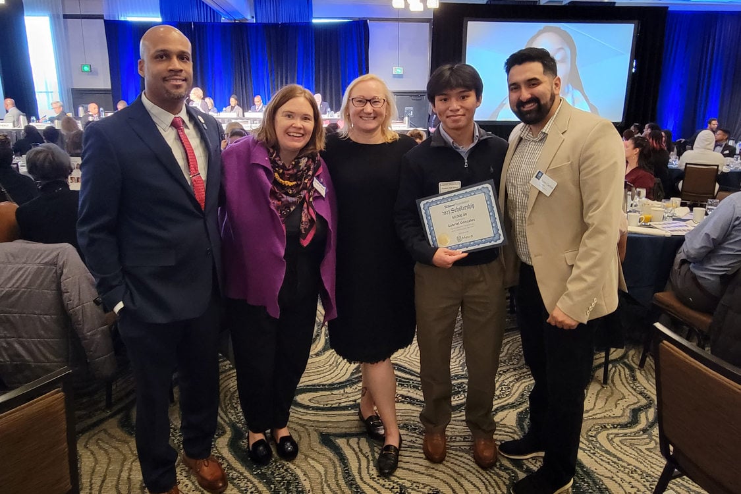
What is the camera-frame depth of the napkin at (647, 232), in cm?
324.0
